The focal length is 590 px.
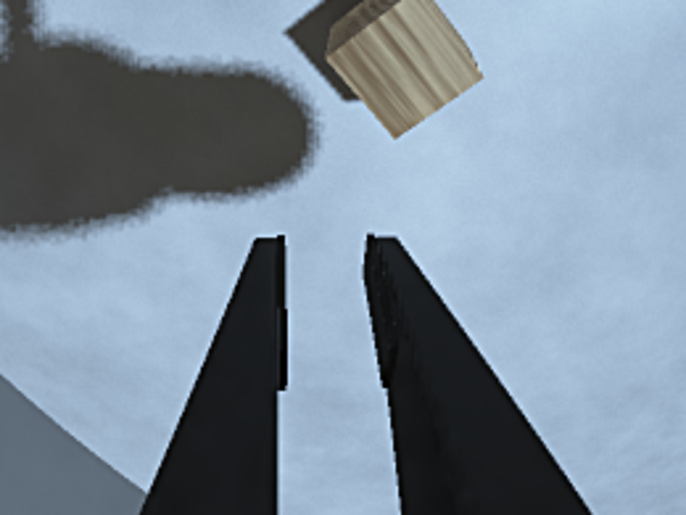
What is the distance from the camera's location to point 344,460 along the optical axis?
1.076ft

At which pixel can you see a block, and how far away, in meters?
(402, 54), 0.149 meters

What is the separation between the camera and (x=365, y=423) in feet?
0.996

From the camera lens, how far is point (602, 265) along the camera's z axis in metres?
0.233

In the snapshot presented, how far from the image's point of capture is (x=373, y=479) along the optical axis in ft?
1.117

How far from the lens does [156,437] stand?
1.074ft

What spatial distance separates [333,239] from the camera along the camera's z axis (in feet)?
0.748

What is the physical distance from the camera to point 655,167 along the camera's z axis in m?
0.204

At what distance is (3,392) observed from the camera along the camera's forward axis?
0.521 meters
